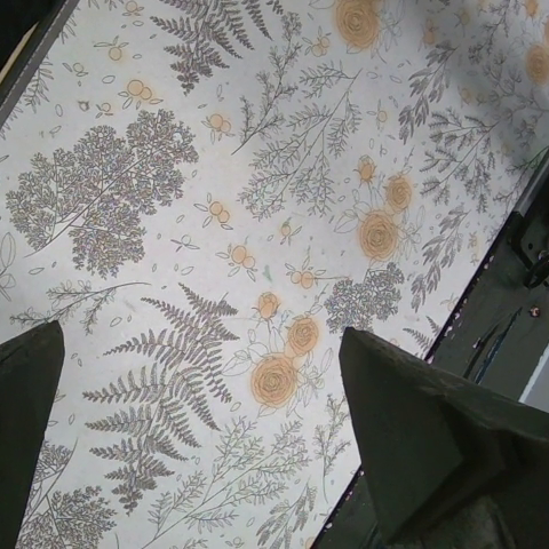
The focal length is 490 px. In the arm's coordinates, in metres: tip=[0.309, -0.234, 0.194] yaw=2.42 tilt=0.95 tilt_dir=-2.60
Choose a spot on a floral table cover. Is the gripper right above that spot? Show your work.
Floral table cover: at (261, 160)
Going straight down, the gripper lands at: (95, 312)
Offset right in the picture: about 0.119 m
Offset up in the picture: about 0.109 m
Picture right, in the arm's axes = (cos(yaw), sin(yaw)) = (cos(2.42), sin(2.42)) = (-0.751, 0.661)
Picture up, in the arm's axes = (-sin(yaw), cos(yaw)) = (-0.661, -0.751)
Move = offset right * picture right + offset up * picture up = 0.119 * (-0.751, 0.661) + 0.109 * (-0.661, -0.751) = (-0.161, -0.003) m
New position = tip + move = (0.309, -0.234) + (-0.161, -0.003) = (0.148, -0.237) m
Length of the move = sqrt((-0.161)^2 + (-0.003)^2) = 0.161 m
Lined up (within 0.02 m)? 0.161 >= 0.02, so no
